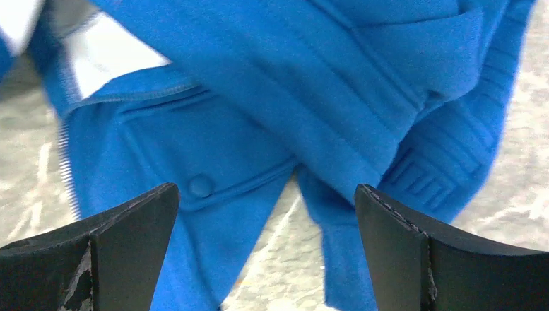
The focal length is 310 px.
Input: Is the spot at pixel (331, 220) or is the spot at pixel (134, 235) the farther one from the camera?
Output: Looking at the spot at pixel (331, 220) and the spot at pixel (134, 235), the one further back is the spot at pixel (331, 220).
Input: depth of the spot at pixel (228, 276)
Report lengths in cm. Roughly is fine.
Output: The camera is separated from the spot at pixel (228, 276) by 21 centimetres.
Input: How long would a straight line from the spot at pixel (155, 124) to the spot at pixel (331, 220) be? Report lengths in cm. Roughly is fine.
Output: A straight line from the spot at pixel (155, 124) to the spot at pixel (331, 220) would be 13 centimetres long.
